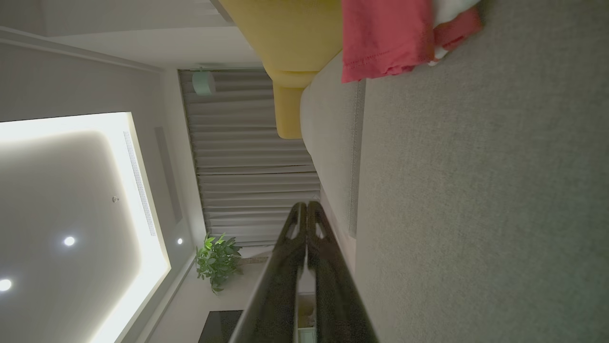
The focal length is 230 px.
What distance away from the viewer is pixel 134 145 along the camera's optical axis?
2762 mm

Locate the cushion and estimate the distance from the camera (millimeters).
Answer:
(476, 190), 141 millimeters

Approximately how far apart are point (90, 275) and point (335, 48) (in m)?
2.896

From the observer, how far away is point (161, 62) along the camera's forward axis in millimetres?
2769

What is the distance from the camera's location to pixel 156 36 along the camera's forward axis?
1.698 meters

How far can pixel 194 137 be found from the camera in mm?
3675

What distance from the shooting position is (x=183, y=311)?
2.951 meters

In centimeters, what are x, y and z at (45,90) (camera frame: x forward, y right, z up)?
(173.5, -205.5, 78.8)

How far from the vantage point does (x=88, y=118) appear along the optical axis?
84.50 inches

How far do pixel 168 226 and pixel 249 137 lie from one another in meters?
1.829

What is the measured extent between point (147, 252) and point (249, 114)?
93.60 inches

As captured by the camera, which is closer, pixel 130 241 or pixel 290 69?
pixel 290 69

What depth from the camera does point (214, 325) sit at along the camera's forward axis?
8.895 ft

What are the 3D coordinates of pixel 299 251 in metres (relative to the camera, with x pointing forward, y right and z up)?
(0.077, -0.002, -0.020)

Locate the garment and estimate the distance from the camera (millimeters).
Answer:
(386,33), 178 millimeters

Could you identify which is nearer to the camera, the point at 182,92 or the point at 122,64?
the point at 122,64

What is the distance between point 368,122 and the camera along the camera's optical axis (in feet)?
1.117

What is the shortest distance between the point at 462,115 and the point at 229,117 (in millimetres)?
3813

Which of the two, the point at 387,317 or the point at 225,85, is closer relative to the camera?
the point at 387,317
